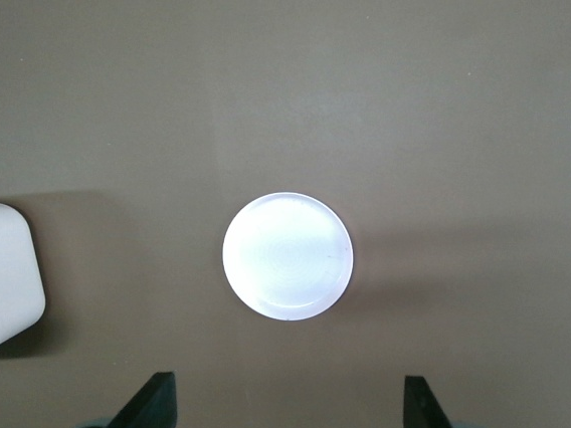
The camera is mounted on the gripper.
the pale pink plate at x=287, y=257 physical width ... 19 centimetres
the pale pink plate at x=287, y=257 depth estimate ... 56 centimetres
